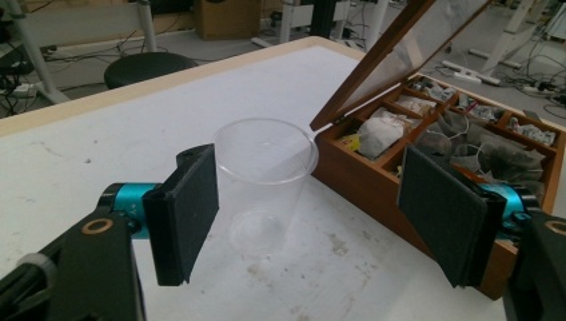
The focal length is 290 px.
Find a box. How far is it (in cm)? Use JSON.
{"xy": [227, 18], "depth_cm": 241.5}
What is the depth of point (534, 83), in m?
2.482
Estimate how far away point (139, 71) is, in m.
0.956
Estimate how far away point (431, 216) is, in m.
0.089
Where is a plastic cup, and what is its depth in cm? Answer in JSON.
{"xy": [266, 150], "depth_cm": 22.6}
